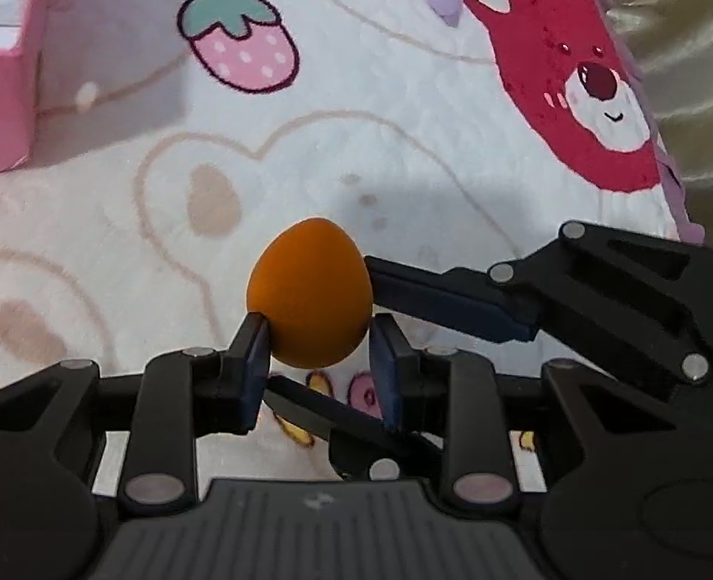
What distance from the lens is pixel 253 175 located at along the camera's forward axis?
271 mm

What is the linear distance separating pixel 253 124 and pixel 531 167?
19.2cm

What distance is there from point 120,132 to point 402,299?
0.542ft

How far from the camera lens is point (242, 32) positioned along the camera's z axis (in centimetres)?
28.3

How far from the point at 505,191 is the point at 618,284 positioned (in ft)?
0.67

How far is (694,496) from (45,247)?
0.800 feet

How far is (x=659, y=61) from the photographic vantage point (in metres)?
0.66

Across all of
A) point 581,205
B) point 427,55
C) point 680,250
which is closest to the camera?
point 680,250

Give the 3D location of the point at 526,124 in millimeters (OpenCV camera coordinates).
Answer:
(121, -113, 369)

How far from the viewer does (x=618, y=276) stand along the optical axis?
15.1 cm

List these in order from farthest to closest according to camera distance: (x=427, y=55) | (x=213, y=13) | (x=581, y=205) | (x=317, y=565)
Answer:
(x=581, y=205) → (x=427, y=55) → (x=213, y=13) → (x=317, y=565)

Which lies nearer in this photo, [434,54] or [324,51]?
[324,51]

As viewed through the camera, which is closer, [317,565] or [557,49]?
[317,565]

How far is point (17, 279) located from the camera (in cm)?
21.0

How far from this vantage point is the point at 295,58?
29.5 centimetres

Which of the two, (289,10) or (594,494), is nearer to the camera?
(594,494)

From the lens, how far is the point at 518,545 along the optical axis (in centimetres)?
5.7

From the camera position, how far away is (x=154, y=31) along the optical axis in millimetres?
260

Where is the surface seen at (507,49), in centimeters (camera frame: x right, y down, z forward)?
(11.5, -17.3, 37.7)

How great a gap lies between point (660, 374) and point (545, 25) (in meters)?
0.37

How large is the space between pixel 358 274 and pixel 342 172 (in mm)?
151

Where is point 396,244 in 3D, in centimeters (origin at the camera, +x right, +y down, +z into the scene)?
(2.2, -2.4, 30.0)

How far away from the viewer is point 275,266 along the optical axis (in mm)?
152
